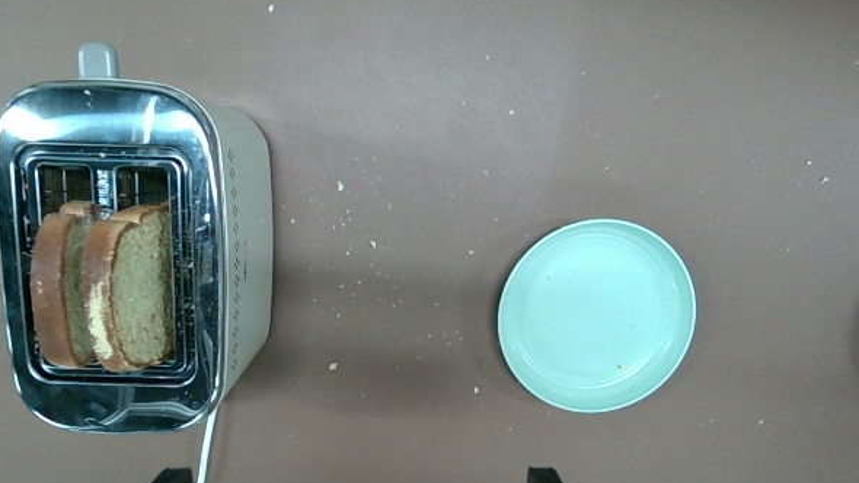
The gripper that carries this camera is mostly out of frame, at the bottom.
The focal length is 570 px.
What's the offset between my fingertips and the slice at (125, 256), per axis of my own frame?
a: left: 6.2 inches; down: 2.1 inches; forward: 7.3 inches
b: left: 6.2 inches; up: 2.1 inches; forward: 7.3 inches
c: right: 6.2 inches; up: 2.1 inches; forward: 7.3 inches
d: right: 6.2 inches; down: 2.1 inches; forward: 7.3 inches
b
Determine whether the toaster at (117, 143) is positioned to the right of the gripper in the frame.
a: No
b: Yes
a
what's the forward distance to the toaster from the fingertips along the approach axis
a: 8.5 inches
b: 4.7 inches
a
